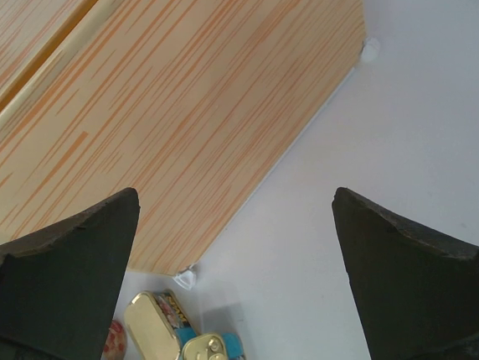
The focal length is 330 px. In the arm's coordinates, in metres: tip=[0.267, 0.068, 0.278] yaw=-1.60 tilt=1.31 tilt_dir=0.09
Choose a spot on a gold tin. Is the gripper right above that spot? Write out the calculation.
Gold tin: at (207, 346)
Where the gripper would land: (328, 255)
Offset right in the image ≈ -0.133 m
Offset up in the image ≈ -0.095 m
Image right, in the arm's axes = (cos(yaw), sin(yaw)) = (cos(-1.60), sin(-1.60)) = (-0.029, -1.000)
Image up, in the arm's axes = (-sin(yaw), cos(yaw)) = (1.000, -0.029)
Move = offset right * image right + offset up * image up = -0.133 * (-0.029, -1.000) + (-0.095) * (1.000, -0.029) = (-0.091, 0.136) m
New position = tip + move = (0.267, 0.068) + (-0.091, 0.136) = (0.176, 0.204) m
Distance to move = sqrt((-0.091)^2 + 0.136^2) = 0.164 m
Lined up (within 0.02 m)? 0.164 >= 0.02, so no
